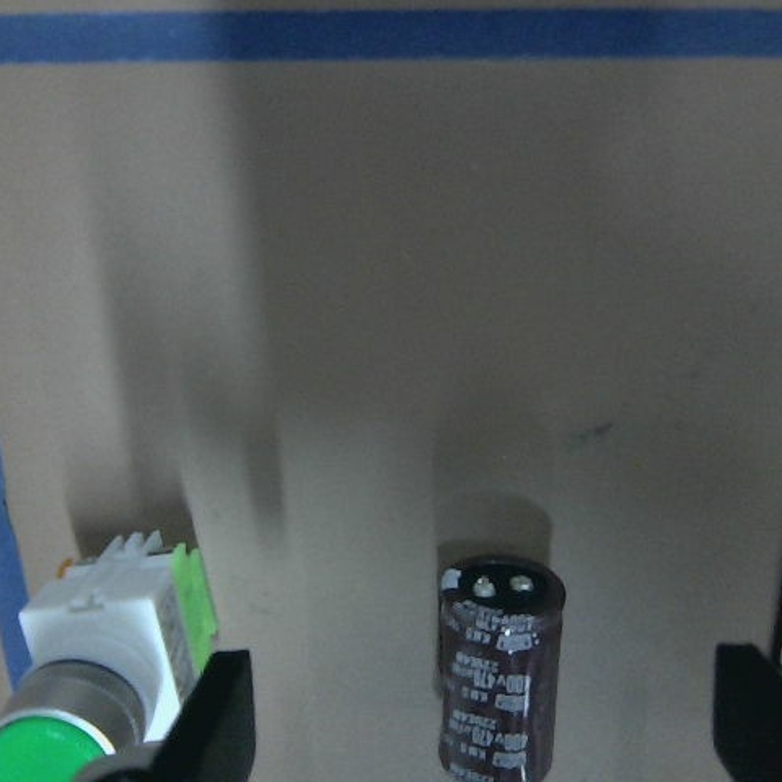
the small dark cylindrical capacitor at 502,603 lateral displacement (m):
0.008 to the right
the green-capped push button at 35,748 left or right of hand:
left
